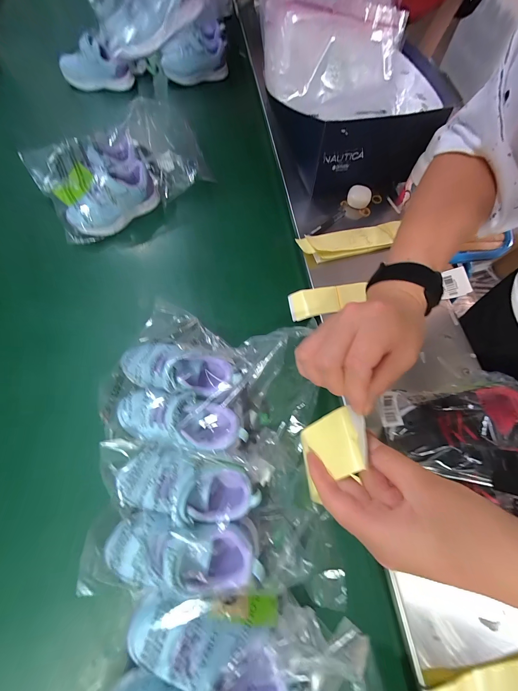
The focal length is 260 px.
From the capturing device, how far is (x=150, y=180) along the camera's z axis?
503 mm

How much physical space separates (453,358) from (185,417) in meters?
0.432

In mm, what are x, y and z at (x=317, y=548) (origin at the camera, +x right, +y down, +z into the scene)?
(69, 238, 300)

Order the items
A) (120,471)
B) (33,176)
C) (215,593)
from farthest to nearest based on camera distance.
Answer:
(33,176)
(120,471)
(215,593)

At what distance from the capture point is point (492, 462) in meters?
0.292

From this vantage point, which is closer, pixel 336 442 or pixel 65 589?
pixel 336 442

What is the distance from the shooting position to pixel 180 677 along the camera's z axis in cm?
25.5

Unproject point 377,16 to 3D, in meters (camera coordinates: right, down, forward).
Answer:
(0.230, -0.639, 0.498)

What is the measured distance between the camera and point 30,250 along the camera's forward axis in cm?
51.3

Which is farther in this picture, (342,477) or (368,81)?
(368,81)

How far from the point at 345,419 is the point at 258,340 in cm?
17.9

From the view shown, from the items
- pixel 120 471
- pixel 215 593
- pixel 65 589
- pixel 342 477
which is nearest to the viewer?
pixel 342 477

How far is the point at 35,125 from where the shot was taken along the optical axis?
74.0 centimetres

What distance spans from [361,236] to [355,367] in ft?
1.333

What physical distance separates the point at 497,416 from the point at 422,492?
265mm

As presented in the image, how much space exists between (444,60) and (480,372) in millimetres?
2084

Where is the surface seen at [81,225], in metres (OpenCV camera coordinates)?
(-0.333, -0.226, 0.481)

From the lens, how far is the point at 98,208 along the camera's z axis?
0.477 metres

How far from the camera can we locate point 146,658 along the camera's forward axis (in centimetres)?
26.4

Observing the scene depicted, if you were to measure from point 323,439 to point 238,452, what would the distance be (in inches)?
7.05

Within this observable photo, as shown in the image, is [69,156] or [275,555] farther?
[69,156]

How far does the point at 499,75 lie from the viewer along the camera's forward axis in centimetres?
21.3

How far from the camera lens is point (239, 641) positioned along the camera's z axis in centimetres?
26.0
